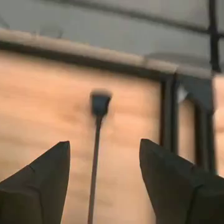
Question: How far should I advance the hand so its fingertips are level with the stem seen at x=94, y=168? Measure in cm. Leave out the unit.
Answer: 12.8

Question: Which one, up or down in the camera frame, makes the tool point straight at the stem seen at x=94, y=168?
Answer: down

